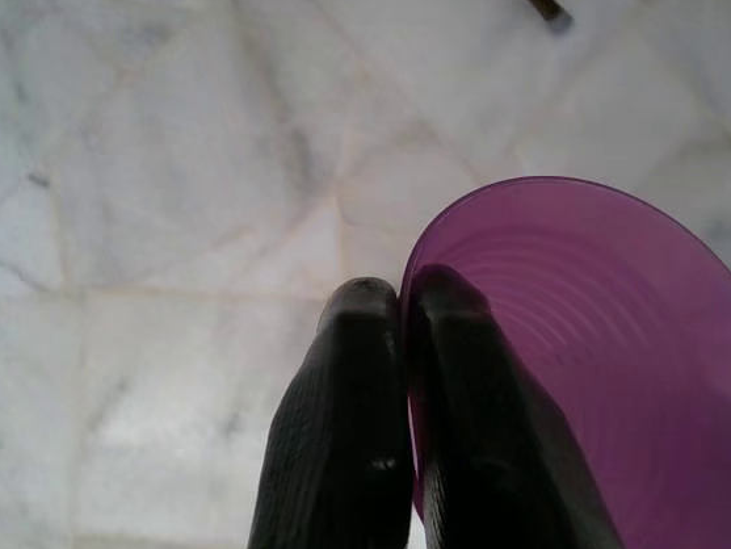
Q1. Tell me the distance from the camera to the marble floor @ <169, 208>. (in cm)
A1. 69.0

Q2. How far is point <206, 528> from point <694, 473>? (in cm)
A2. 67.5

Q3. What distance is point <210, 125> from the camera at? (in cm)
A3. 69.2

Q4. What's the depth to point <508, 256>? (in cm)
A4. 12.9

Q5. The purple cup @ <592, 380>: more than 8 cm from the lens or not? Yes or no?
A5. Yes

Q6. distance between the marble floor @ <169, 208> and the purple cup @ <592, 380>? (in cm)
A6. 64.9

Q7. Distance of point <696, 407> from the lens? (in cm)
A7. 12.0

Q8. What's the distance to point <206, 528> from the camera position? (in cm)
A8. 66.8

